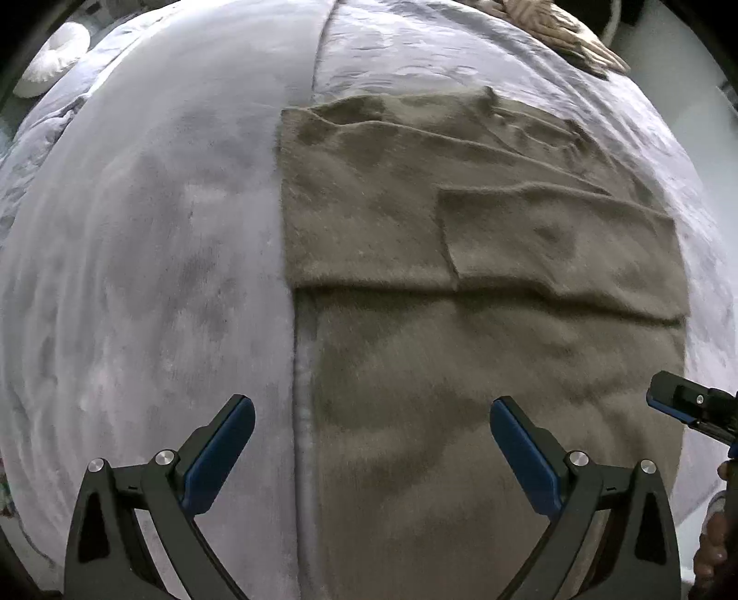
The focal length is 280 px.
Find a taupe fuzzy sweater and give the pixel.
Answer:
[461,286]

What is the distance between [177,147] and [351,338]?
0.230 meters

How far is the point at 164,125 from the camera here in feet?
0.603

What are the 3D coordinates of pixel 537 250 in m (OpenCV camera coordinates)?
(0.123, -0.046, 0.181)

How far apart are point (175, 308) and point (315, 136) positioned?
17.8 centimetres

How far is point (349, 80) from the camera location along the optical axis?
0.755 feet

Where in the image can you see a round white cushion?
(54,54)

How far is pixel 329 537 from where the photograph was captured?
148 mm

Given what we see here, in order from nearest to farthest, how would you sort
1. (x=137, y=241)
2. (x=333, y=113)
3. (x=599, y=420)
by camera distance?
1. (x=599, y=420)
2. (x=137, y=241)
3. (x=333, y=113)

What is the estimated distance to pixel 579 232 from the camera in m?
0.194

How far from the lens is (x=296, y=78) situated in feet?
0.699

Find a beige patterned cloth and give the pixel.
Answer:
(559,32)

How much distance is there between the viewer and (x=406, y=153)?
21.5 cm

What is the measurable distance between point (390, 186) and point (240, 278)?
13.1cm

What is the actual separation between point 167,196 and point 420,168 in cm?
21.2

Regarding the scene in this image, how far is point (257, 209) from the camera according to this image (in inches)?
7.42

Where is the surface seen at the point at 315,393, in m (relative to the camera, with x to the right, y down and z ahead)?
(-0.034, 0.049, 0.170)

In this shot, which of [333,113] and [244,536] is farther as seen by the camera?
[333,113]

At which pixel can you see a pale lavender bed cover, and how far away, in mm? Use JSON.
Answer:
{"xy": [151, 259], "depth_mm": 169}

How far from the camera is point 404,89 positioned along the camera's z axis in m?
0.232

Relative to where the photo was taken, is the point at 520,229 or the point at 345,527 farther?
the point at 520,229
